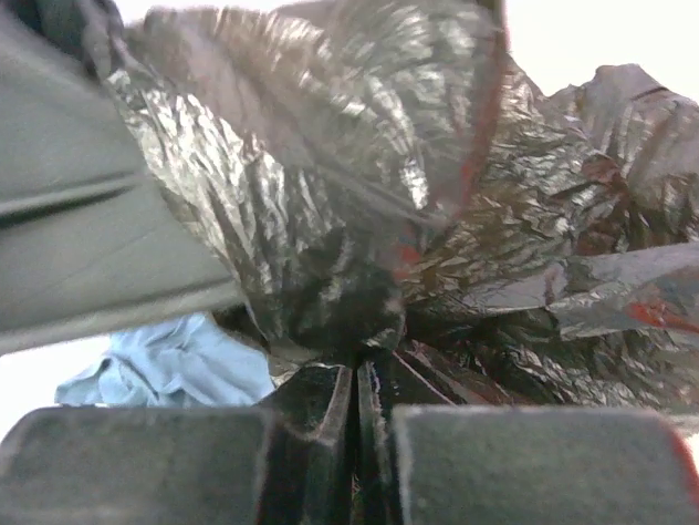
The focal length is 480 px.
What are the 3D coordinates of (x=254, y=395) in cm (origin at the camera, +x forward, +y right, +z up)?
(51.5, -10.4, -14.3)

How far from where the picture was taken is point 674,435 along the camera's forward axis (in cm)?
3.2

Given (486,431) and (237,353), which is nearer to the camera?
(486,431)

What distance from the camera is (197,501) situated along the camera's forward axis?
3.0 cm

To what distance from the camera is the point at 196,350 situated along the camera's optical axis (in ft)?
1.927

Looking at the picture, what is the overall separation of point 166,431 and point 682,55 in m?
0.698

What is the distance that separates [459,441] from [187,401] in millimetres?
561

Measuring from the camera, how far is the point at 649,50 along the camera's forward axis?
0.564m

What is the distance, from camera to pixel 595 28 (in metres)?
0.582

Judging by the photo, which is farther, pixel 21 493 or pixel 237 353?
pixel 237 353

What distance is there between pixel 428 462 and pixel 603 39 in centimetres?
69.7

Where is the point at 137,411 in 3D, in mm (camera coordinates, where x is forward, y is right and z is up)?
(34, -15, -11)

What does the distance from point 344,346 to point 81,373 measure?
2.210 ft

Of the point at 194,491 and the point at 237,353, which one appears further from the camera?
the point at 237,353

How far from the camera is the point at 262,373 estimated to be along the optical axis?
1.746 ft

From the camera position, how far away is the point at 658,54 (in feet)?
1.844

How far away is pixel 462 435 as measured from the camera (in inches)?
1.26

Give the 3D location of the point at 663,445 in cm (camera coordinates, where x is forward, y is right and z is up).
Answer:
(3.1, 2.1, -1.2)

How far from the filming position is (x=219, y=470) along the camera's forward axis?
31mm

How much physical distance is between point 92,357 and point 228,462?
746mm
